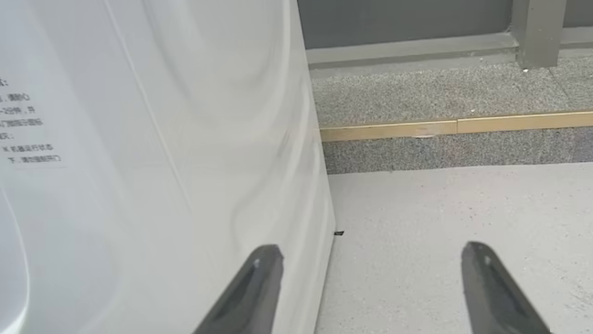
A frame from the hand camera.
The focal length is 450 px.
Guess how far the surface at x=69, y=76 is from the lens. Answer in cm.
24.4 centimetres.

How far back is the surface at x=542, y=38 relative to the surface at x=322, y=218, as seen by the camera? Answer in cm.
26.8 centimetres.

How far from the camera would you say the surface at x=4, y=218 is? Answer in cm.
32.5 centimetres.

From the camera, how far is the surface at x=205, y=116? Answer in cm.
37.0 centimetres.

From where this photo was taken, how far away is the surface at x=459, y=170? Answer in cm.
95.7 centimetres.

